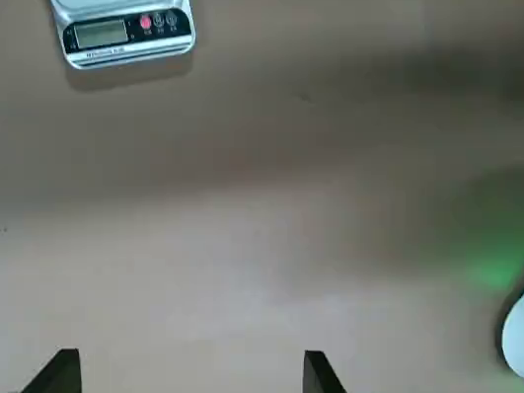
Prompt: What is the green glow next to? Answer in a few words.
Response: A white rounded object

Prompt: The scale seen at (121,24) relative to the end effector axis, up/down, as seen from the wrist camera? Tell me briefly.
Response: 24.5 cm up relative to the gripper axis.

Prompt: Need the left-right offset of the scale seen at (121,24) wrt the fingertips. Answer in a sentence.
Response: It comes to 9.9 cm to the left.

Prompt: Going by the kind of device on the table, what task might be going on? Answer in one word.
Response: Weighing

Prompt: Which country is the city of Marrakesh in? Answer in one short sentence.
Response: Marrakesh is in Morocco.

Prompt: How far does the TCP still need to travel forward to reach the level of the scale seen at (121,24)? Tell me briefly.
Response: 29.5 cm forward.

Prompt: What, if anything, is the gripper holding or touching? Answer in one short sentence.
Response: The gripper doesn't appear to be holding or touching anything.

